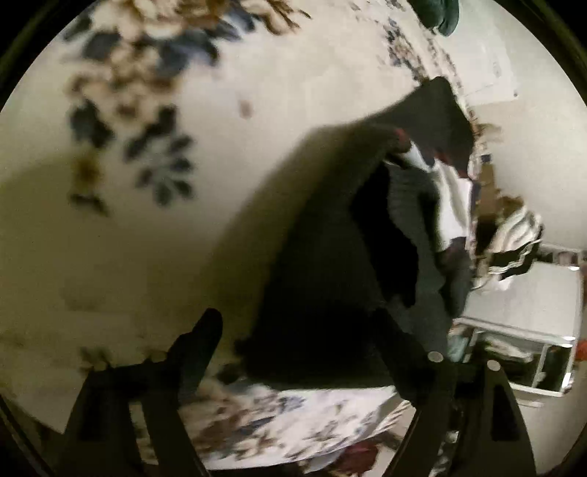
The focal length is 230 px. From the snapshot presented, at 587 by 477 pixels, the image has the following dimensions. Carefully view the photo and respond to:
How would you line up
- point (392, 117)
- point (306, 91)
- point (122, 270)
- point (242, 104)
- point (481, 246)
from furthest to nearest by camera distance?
point (481, 246) → point (392, 117) → point (306, 91) → point (242, 104) → point (122, 270)

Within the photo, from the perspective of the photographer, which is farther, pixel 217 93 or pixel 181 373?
pixel 217 93

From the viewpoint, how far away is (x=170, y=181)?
3.76 inches

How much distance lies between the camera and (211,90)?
97 mm

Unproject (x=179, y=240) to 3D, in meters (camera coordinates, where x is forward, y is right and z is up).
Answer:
(0.103, -0.059, 0.003)

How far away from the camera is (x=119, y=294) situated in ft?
0.28

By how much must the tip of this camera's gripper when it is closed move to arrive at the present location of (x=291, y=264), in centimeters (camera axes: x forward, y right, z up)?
(0.5, -0.1, 2.4)

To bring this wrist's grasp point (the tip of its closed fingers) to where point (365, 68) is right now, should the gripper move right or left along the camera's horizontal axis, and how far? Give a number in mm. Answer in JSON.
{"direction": "right", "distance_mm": 78}

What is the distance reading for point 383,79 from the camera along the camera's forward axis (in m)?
0.20

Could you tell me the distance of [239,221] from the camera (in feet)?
0.40

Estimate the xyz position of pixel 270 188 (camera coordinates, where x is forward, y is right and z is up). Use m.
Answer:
(0.131, -0.014, 0.035)

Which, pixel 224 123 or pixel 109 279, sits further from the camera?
pixel 224 123

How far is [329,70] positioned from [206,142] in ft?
0.43

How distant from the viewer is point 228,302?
0.408 ft

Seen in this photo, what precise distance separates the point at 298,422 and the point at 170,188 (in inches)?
9.59

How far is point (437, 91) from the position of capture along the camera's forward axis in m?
0.26

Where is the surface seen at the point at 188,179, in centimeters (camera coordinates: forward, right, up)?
(10.0, -5.4, 3.4)

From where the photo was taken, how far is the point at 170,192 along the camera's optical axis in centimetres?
9.7

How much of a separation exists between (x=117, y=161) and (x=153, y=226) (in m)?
0.04

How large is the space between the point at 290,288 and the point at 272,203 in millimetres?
53

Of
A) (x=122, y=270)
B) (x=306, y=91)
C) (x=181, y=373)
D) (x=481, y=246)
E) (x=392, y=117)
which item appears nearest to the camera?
(x=181, y=373)

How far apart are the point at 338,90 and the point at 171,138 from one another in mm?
143

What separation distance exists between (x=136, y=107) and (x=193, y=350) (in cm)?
12.1

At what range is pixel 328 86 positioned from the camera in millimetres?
147

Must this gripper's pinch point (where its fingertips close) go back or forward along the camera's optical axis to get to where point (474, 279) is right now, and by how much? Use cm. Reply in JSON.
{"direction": "forward", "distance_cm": 124.3}

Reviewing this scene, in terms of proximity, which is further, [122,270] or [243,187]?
[243,187]

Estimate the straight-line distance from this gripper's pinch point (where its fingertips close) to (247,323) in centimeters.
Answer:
3.3
